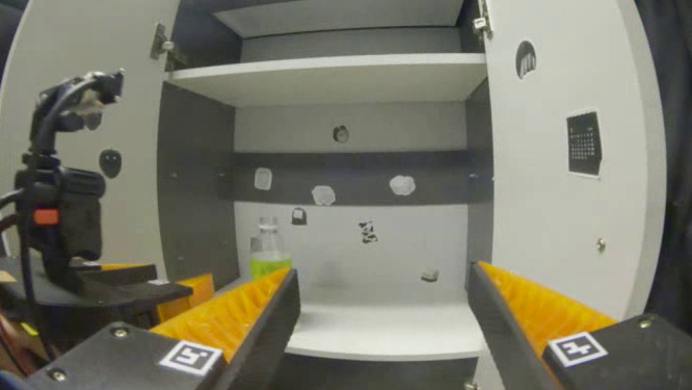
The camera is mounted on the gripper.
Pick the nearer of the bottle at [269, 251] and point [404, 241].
bottle at [269, 251]
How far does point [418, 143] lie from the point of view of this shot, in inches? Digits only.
24.4
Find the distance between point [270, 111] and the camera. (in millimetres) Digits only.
661
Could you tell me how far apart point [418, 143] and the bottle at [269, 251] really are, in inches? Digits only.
14.0
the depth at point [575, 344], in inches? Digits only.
2.7
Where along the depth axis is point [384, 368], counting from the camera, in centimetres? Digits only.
63.0
